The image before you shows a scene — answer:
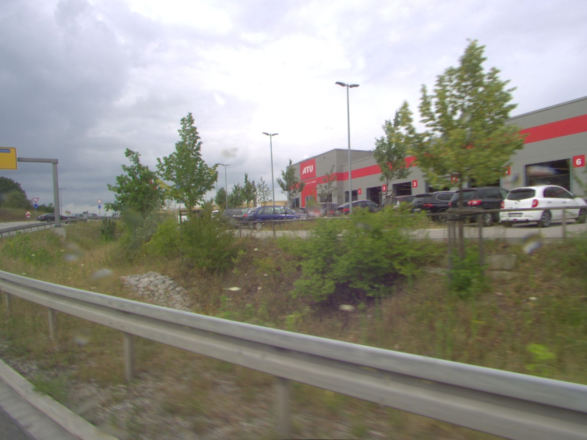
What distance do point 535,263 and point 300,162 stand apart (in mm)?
51556

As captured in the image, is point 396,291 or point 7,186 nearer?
point 396,291

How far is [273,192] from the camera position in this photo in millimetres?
32747

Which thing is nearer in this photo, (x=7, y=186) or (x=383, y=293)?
(x=383, y=293)

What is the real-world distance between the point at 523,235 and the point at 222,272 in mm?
9737

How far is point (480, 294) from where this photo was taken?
25.0 ft

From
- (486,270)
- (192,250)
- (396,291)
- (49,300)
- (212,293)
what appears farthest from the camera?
(192,250)

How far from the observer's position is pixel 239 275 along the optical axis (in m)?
12.6

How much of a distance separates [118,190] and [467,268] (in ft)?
63.2

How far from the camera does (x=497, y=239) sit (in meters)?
8.96

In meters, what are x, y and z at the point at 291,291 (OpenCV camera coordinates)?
(-0.06, 2.07, 10.82)

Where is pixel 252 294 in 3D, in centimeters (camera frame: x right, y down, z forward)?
(-126, 228, 1143)

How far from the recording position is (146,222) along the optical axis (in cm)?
1919

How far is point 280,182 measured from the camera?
29139 millimetres

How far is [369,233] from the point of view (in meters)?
8.99

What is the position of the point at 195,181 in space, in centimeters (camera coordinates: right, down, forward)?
(-363, -136, 1375)

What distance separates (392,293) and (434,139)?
3.70 m

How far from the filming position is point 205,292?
11.8 metres

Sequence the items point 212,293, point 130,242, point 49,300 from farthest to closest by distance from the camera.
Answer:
1. point 130,242
2. point 212,293
3. point 49,300

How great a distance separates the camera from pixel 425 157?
7926 millimetres

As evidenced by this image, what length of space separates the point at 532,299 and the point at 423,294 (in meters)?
2.20

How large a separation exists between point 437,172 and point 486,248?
226 centimetres
